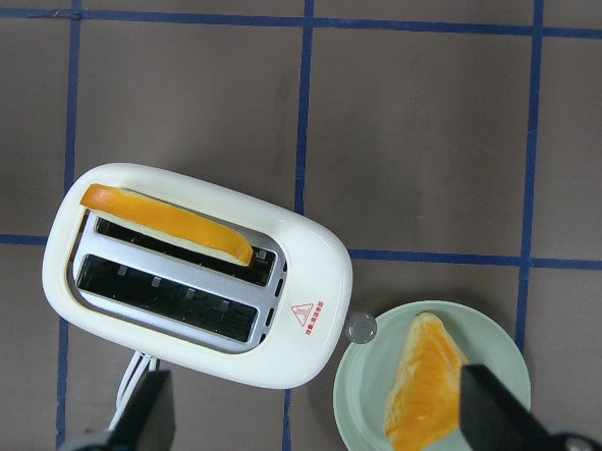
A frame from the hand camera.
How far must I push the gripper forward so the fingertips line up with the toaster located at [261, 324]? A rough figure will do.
7 in forward.
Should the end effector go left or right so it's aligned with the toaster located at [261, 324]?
My answer: left.
